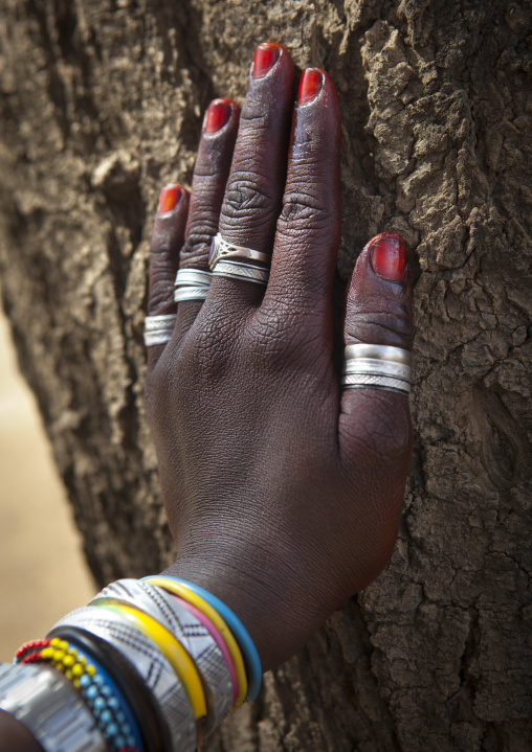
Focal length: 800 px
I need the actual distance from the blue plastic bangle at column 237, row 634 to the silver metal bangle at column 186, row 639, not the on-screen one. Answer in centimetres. 1.9 centimetres
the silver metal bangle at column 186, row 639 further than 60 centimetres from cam No
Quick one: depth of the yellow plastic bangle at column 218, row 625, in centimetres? 27.9 centimetres
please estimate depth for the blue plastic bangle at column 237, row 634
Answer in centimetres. 28.1 centimetres
